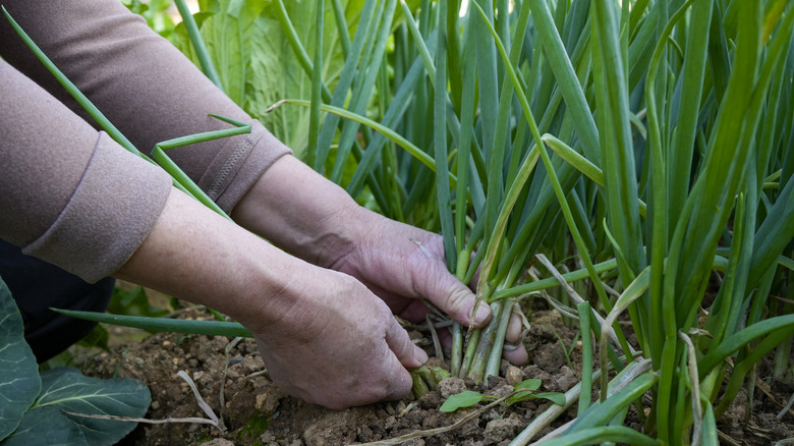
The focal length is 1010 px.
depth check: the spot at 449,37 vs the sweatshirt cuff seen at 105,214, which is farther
The spot at 449,37, by depth.
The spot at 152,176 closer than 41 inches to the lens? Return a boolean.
true
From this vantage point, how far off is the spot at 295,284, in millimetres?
Depth: 841 millimetres.
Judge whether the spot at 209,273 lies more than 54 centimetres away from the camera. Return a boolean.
true
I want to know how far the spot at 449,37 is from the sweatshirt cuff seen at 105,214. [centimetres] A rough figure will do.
Just about 36 centimetres.
